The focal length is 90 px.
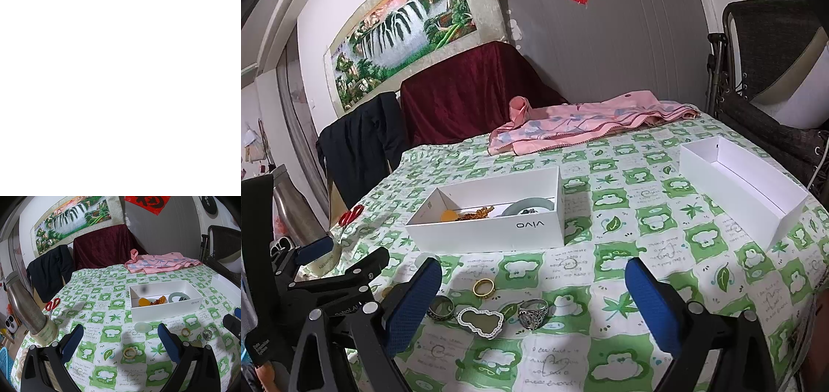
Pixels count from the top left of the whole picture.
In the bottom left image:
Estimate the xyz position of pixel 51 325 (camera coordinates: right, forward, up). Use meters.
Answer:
(-0.195, 0.197, -0.075)

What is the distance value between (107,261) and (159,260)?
35.6 cm

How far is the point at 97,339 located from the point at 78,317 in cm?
10.2

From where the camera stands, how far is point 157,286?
253mm

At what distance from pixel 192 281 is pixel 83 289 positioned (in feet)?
1.589

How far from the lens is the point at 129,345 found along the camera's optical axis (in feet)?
0.528

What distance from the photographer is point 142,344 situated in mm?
158

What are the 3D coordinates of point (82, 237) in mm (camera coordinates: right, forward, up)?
(-281, 519, 439)

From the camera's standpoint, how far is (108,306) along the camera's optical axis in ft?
0.876

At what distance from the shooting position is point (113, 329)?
0.199 m

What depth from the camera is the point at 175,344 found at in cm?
6.4

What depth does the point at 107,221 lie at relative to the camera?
0.566 m

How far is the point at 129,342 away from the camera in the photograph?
0.548 ft

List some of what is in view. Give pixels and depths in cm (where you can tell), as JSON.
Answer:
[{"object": "tape roll", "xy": [45, 336]}, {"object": "white box", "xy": [164, 312], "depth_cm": 18.4}, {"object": "silver ring", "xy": [207, 334]}, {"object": "cream ring", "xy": [129, 353]}, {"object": "pink cloth", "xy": [161, 263], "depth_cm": 46.6}, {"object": "jade bangle", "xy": [179, 297]}]

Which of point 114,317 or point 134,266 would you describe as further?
point 134,266

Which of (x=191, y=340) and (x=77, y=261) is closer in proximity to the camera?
(x=191, y=340)

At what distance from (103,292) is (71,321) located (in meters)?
0.161
